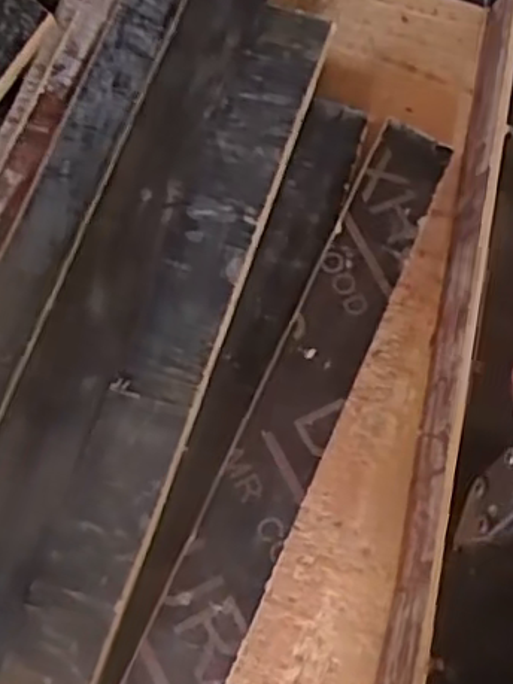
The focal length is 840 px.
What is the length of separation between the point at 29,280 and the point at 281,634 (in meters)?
0.23

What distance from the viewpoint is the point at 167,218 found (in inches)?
19.10

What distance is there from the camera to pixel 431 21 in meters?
0.59

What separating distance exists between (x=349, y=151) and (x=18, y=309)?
226 mm

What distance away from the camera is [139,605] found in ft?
1.38

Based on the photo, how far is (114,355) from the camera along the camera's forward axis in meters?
0.45

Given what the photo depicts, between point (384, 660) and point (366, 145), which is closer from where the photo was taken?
point (384, 660)

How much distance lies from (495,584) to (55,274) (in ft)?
0.92

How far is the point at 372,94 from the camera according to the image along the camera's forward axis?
561mm

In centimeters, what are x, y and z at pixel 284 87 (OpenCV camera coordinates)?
(1.7, -15.8, 52.8)

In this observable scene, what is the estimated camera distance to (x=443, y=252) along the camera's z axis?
52.0 cm

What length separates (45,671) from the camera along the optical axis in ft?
1.33

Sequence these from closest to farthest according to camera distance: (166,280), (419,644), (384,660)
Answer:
1. (419,644)
2. (384,660)
3. (166,280)

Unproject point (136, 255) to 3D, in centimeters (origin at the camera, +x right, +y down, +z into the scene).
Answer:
(-6.6, -4.8, 47.1)

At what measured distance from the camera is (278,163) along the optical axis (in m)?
0.51

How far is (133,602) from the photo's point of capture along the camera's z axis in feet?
1.38

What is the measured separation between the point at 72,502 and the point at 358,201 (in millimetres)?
237

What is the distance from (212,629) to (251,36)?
1.178ft

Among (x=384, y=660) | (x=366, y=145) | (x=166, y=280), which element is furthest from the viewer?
(x=366, y=145)

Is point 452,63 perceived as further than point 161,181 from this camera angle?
Yes

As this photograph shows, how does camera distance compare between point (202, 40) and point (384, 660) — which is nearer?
point (384, 660)

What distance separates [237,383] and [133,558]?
107 millimetres

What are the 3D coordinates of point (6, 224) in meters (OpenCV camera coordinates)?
(-0.135, -0.063, 0.462)
